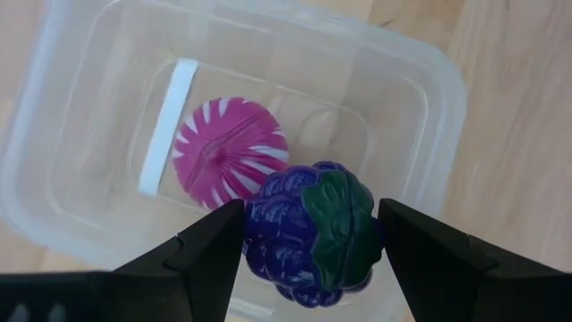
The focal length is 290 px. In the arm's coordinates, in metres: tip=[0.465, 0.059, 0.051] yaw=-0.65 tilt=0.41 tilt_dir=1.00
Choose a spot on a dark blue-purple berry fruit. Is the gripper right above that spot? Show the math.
Dark blue-purple berry fruit: at (315, 233)
Going straight down, the gripper lands at: (315, 214)
Error right in the picture ≈ -0.001 m
Error up in the picture ≈ -0.003 m
Picture right, in the arm's axes = (cos(yaw), sin(yaw)) = (cos(-0.65), sin(-0.65)) = (0.796, -0.605)
Picture up, in the arm's axes = (-sin(yaw), cos(yaw)) = (0.605, 0.796)
Move = error right · picture right + error up · picture up = -0.001 · (0.796, -0.605) + (-0.003) · (0.605, 0.796) = (-0.003, -0.002) m
Target = tip + move = (0.465, 0.059) + (-0.003, -0.002) = (0.462, 0.057) m
Length of the move = √((-0.003)² + (-0.002)²) = 0.004 m
Lined up (within 0.02 m)? 0.004 < 0.02, so yes
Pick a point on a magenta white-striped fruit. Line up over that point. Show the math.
Magenta white-striped fruit: at (228, 152)
Going straight down, the gripper lands at: (315, 214)
Error right in the picture ≈ -0.038 m
Error up in the picture ≈ 0.025 m
Picture right, in the arm's axes = (cos(yaw), sin(yaw)) = (cos(-0.65), sin(-0.65)) = (0.796, -0.605)
Picture up, in the arm's axes = (-sin(yaw), cos(yaw)) = (0.605, 0.796)
Move = error right · picture right + error up · picture up = -0.038 · (0.796, -0.605) + 0.025 · (0.605, 0.796) = (-0.015, 0.043) m
Target = tip + move = (0.465, 0.059) + (-0.015, 0.043) = (0.450, 0.102) m
Length of the move = √((-0.015)² + 0.043²) = 0.046 m
Lined up to begin with (within 0.02 m)? 0.046 ≥ 0.02, so no
